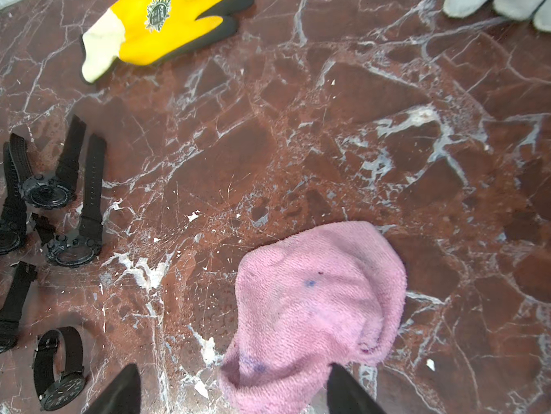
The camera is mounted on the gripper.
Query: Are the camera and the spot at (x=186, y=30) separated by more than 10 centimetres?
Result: yep
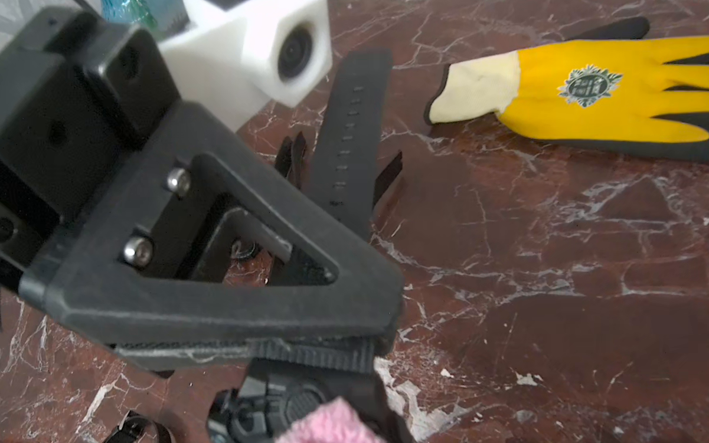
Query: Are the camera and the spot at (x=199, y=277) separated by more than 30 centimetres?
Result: nope
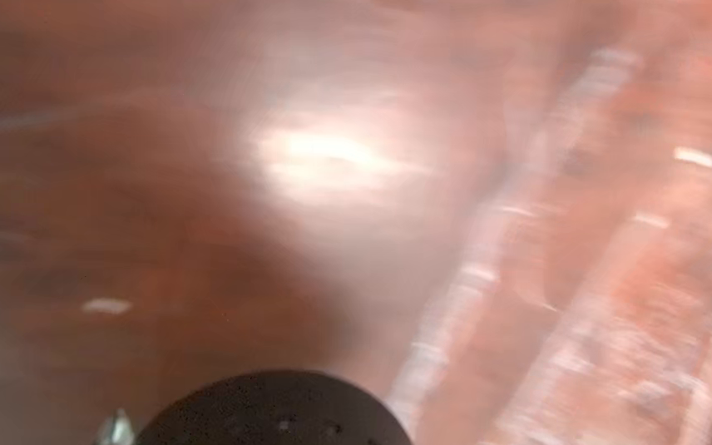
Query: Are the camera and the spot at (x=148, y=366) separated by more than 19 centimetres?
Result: nope
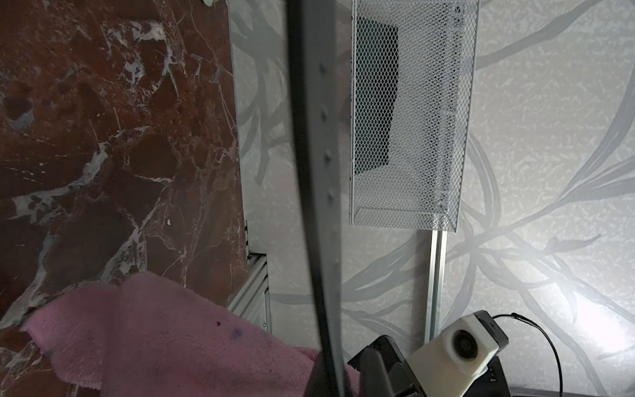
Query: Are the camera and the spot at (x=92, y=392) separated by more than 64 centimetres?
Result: nope
